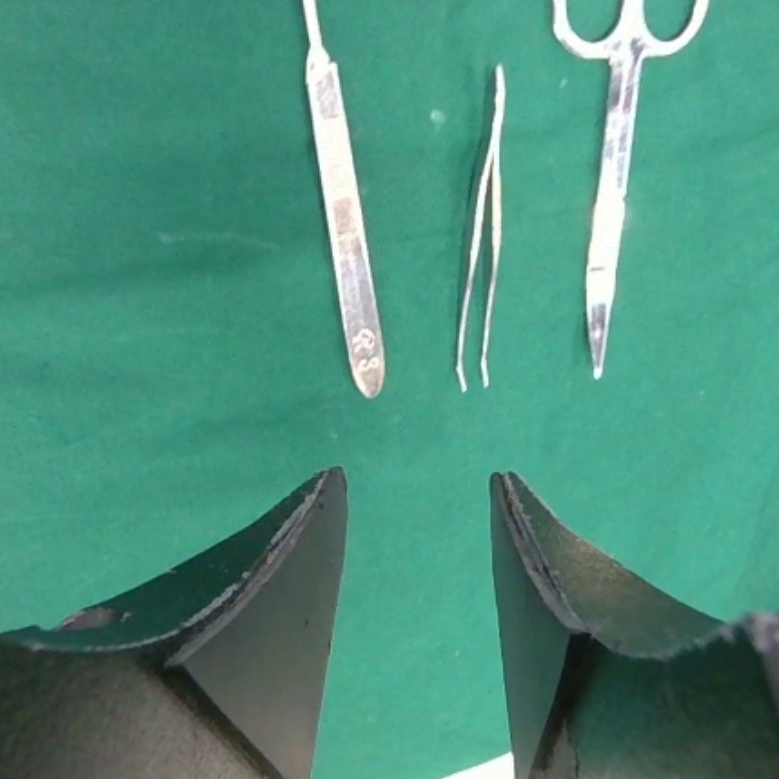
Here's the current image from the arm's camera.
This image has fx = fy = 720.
To center the gripper on the steel scissors, go left or right?

Right

how far away is the steel scissors from the camera in this shot

Approx. 21.1 centimeters

